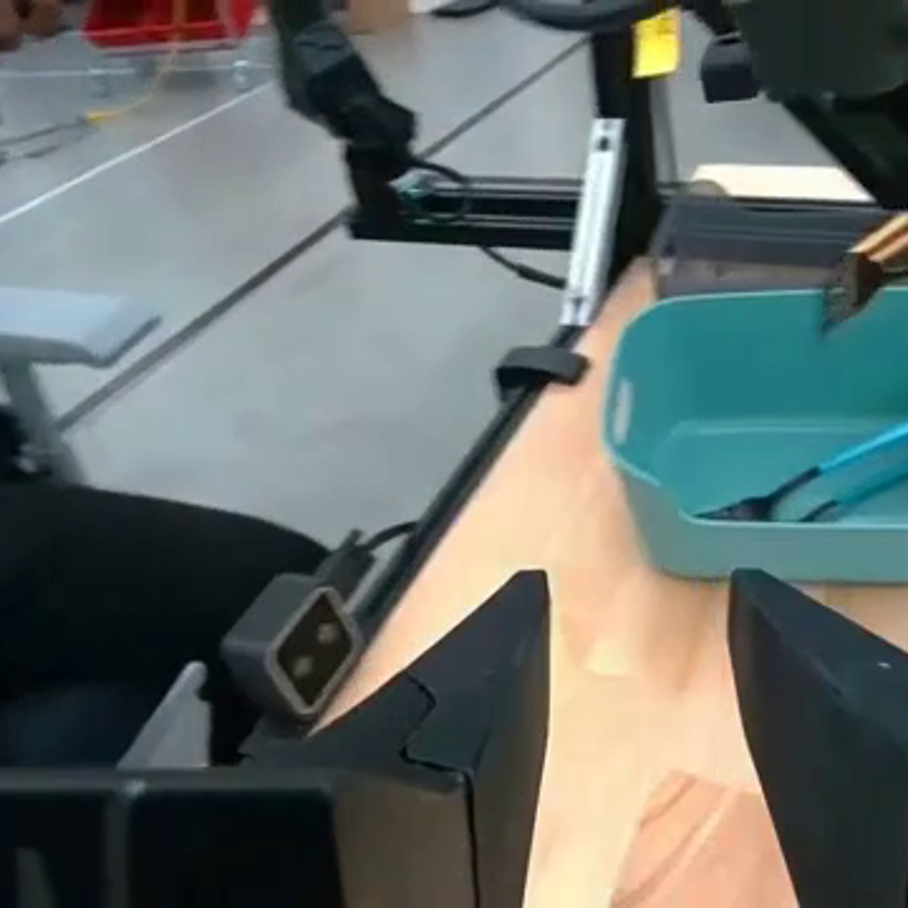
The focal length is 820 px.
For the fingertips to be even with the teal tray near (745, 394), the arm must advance three hundred forty-seven millimetres.
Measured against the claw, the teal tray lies right.
